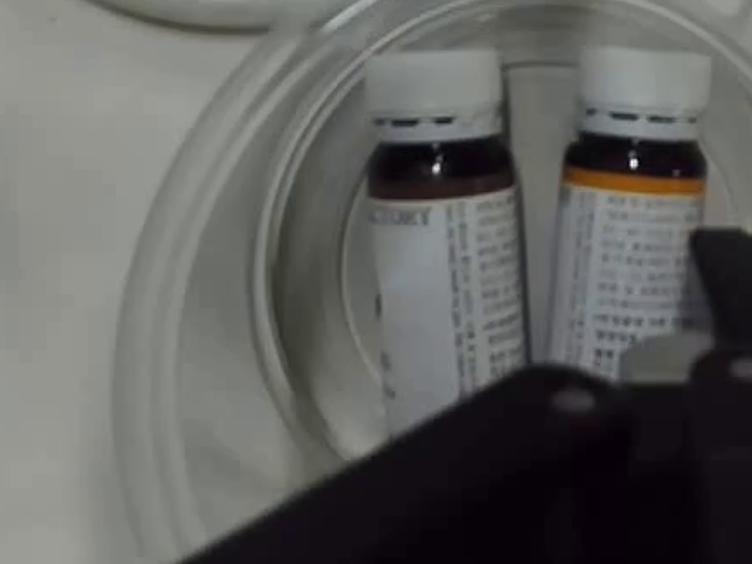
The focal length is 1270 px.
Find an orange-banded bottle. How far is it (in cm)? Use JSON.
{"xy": [631, 256], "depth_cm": 20.1}
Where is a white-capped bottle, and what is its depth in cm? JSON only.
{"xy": [441, 272], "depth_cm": 19.7}
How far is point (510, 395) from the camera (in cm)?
12.0
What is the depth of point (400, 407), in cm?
20.4
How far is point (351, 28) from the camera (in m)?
0.213
